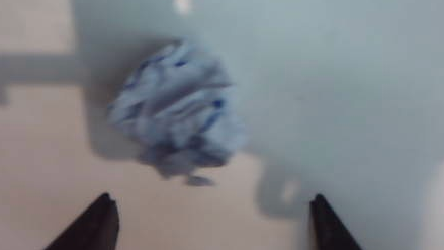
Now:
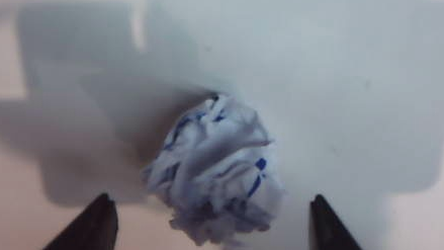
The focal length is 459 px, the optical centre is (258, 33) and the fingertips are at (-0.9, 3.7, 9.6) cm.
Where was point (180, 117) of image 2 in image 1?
[142, 61]
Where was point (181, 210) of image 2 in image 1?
[146, 145]
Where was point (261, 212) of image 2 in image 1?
[217, 147]
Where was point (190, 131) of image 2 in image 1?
[149, 72]
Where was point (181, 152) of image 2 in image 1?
[142, 92]
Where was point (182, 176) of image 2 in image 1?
[145, 114]
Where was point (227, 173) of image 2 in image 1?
[185, 111]
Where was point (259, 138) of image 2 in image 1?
[219, 81]
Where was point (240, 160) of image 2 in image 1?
[198, 99]
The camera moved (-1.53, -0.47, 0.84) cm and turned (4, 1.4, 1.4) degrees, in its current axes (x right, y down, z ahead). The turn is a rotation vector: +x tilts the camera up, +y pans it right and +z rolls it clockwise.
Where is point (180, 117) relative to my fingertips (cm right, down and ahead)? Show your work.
Same point in image 1: (142, 61)
Lens distortion: small
With the camera's turn undone = (142, 61) rotated by (-4, -1.4, -1.4) degrees = (130, 97)
Shift in x = 130 - 180 = -50 px
Pixels from centre = 130 - 258 = -128 px
Depth = (focal length · move right - pixels from centre · move ahead) / shift = (459 · (-1.53) - (-128) · 0.84) / (-50) = (-702.27 - (-107.52)) / (-50) = -594.75 / (-50) = 11.9 cm
Right of the camera = (x - centre x) · depth / focal length = (180 - 258) · 11.9 / 459 = -2.0 cm
Down from the camera = (y - centre y) · depth / focal length = (117 - 33) · 11.9 / 459 = 2.2 cm
From the fingertips = (right, down, depth) - fingertips = (-2.0, 2.2, 11.9) - (-0.9, 3.7, 9.6) = (-1.1, -1.5, 2.3) cm
Would closing now pinch that exact spot? no
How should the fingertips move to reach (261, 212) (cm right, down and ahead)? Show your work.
Same point in image 1: (217, 147)
Lens distortion: small
With the camera's turn undone = (217, 147) rotated by (-4, -1.4, -1.4) degrees = (208, 183)
Shift in x = 208 - 261 = -53 px
Pixels from centre = 208 - 258 = -50 px
Depth = (focal length · move right - pixels from centre · move ahead) / shift = (459 · (-1.53) - (-50) · 0.84) / (-53) = (-702.27 - (-42)) / (-53) = -660.27 / (-53) = 12.5 cm
Right of the camera = (x - centre x) · depth / focal length = (261 - 258) · 12.5 / 459 = 0.1 cm
Down from the camera = (y - centre y) · depth / focal length = (212 - 33) · 12.5 / 459 = 4.9 cm
From the fingertips = (right, down, depth) - fingertips = (0.1, 4.9, 12.5) - (-0.9, 3.7, 9.6) = (1.0, 1.2, 2.9) cm
Would closing now pinch that exact spot? no
